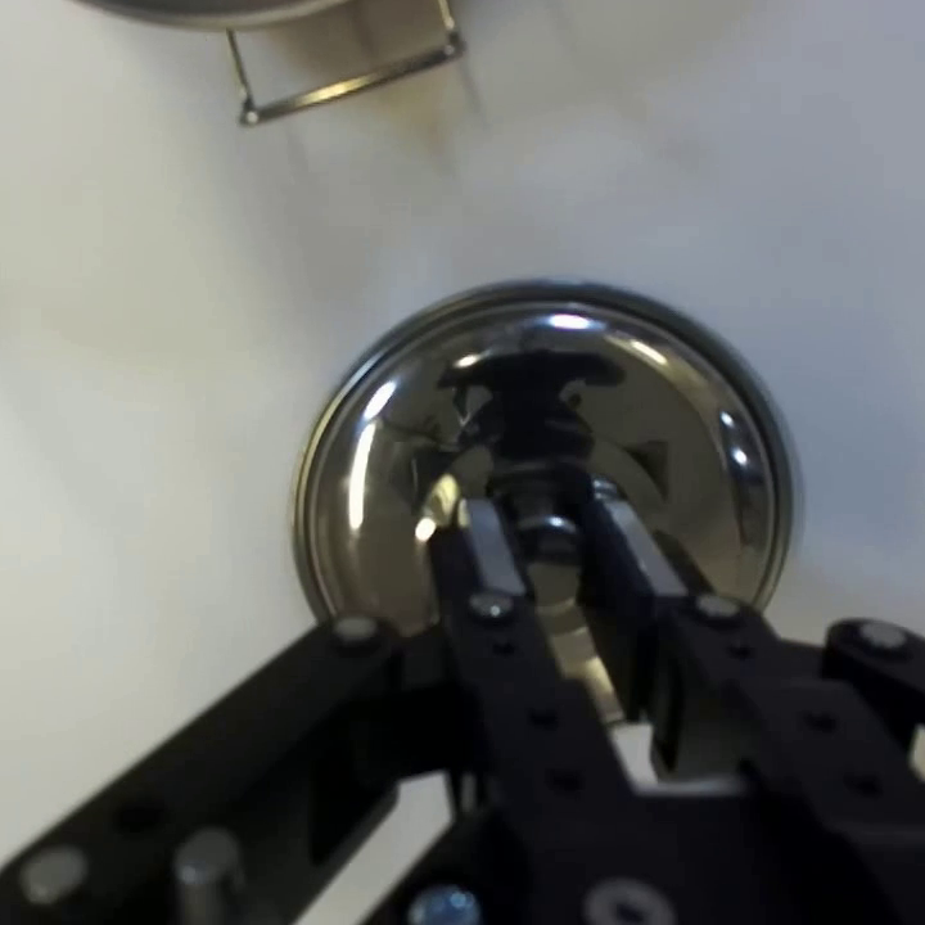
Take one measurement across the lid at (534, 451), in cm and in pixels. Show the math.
Actual size ≈ 8.9 cm
Opposite edges: (300, 469), (779, 433)
Apparent size = √((779 − 300)² + (469 − 433)²) = 480 px
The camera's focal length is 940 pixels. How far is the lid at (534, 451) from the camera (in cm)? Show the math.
Depth = focal length × actual size / apparent size = 940 × 8.9 / 480 = 17.4 cm
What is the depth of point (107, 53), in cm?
16.5
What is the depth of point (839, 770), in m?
0.091
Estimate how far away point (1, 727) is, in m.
0.215
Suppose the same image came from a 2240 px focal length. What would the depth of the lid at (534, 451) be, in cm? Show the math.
Depth = focal length × actual size / apparent size = 2240 × 8.9 / 480 = 41.5 cm
